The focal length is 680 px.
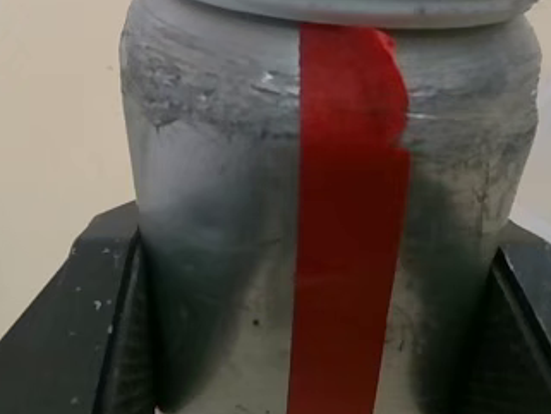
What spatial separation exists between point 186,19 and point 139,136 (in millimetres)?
13

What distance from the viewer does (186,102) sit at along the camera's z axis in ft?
0.203

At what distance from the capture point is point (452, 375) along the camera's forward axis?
79 mm

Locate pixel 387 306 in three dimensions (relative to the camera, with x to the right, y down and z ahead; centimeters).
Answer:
(1.1, 1.0, 6.7)

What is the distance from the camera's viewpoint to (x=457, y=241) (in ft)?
0.219

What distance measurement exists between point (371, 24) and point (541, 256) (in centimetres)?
3.5

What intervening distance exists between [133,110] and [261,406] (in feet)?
0.113

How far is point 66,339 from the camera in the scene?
0.209 feet

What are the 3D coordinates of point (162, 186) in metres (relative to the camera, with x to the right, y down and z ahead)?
(-0.011, -0.002, 0.068)

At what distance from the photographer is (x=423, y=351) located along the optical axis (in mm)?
73

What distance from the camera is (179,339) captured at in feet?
0.247

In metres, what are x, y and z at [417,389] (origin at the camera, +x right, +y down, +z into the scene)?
(0.016, 0.020, 0.076)

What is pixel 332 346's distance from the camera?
2.70 inches

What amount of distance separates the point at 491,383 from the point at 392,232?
24 mm

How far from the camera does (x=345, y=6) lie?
0.057m

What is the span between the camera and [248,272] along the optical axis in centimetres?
6.6
